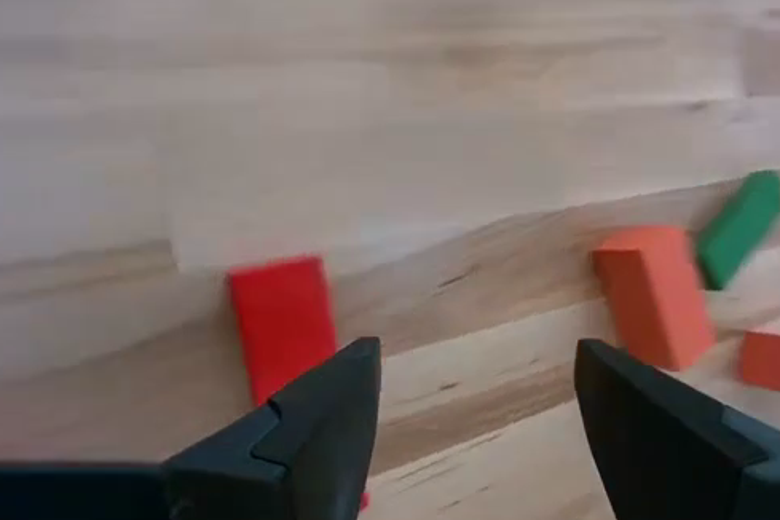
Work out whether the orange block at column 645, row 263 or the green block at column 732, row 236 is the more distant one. the green block
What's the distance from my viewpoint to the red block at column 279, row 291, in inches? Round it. 7 inches
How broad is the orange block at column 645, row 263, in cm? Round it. 4 centimetres
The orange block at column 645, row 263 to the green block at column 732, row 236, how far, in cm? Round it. 8 centimetres
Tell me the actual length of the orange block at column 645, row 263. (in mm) 65 millimetres
